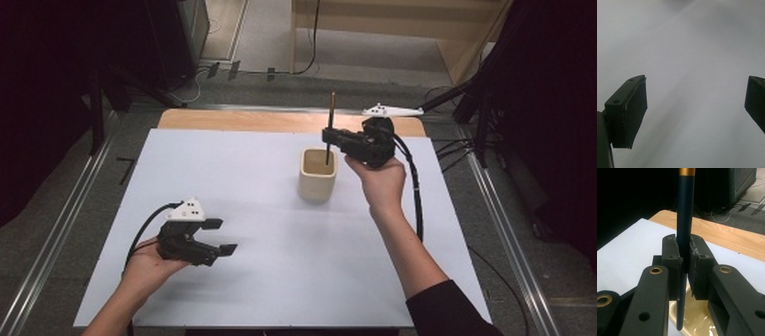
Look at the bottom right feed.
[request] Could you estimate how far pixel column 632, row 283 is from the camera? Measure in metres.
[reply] 0.374 m
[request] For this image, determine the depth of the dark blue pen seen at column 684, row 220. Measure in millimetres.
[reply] 94 mm
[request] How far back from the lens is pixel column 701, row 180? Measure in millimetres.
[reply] 1480 mm
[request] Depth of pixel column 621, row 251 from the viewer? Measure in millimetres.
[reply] 474 mm
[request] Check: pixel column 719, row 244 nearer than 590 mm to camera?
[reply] Yep
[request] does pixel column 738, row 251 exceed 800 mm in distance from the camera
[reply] Nope
